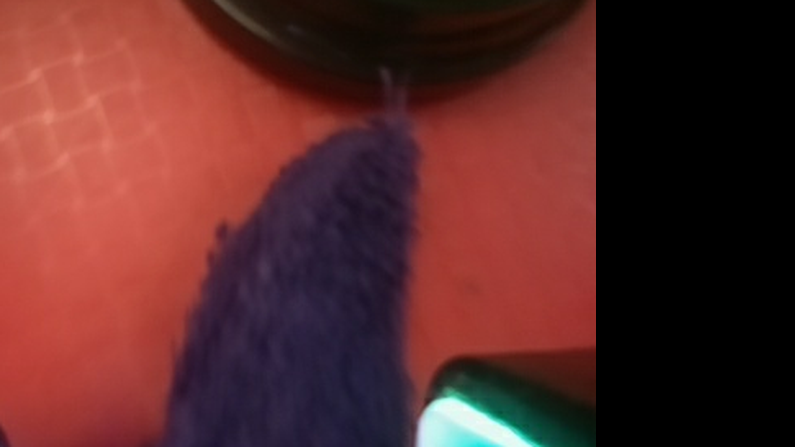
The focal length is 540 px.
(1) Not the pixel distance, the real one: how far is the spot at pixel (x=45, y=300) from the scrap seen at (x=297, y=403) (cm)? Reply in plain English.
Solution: The spot at pixel (x=45, y=300) and the scrap seen at (x=297, y=403) sit about 4.6 centimetres from each other.
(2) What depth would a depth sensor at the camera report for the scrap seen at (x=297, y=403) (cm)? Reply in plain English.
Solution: The depth of the scrap seen at (x=297, y=403) is 7.9 centimetres.
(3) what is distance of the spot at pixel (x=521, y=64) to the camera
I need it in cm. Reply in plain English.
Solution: From where the picture was taken, the spot at pixel (x=521, y=64) is about 10.6 centimetres away.
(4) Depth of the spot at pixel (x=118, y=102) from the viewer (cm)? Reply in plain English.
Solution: Looking through the camera, the spot at pixel (x=118, y=102) is about 9.3 centimetres away.
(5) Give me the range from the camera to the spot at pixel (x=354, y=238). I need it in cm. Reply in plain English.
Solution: In this image, the depth of the spot at pixel (x=354, y=238) is roughly 8.4 centimetres.
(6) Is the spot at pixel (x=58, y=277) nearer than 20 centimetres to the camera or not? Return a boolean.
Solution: True
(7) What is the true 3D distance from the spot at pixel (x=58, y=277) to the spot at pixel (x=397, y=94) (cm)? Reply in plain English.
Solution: The direct distance between the spot at pixel (x=58, y=277) and the spot at pixel (x=397, y=94) works out to 6.8 centimetres.
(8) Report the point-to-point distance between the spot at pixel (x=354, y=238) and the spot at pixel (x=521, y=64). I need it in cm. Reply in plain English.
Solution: The real-world distance between the spot at pixel (x=354, y=238) and the spot at pixel (x=521, y=64) is approximately 5.2 centimetres.
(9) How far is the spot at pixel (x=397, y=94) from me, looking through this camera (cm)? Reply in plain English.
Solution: Seen from the camera, the spot at pixel (x=397, y=94) lies at a depth of 10.0 centimetres.
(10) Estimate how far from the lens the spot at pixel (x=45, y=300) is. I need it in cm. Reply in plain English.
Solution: The estimated depth of the spot at pixel (x=45, y=300) from the camera is 8.7 centimetres.
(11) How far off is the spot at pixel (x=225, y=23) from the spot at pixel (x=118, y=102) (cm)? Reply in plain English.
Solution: The segment joining the spot at pixel (x=118, y=102) and the spot at pixel (x=225, y=23) has a length of 2.3 centimetres.
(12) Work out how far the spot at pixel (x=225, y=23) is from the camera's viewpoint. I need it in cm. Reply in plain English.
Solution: Seen from the camera, the spot at pixel (x=225, y=23) lies at a depth of 9.4 centimetres.
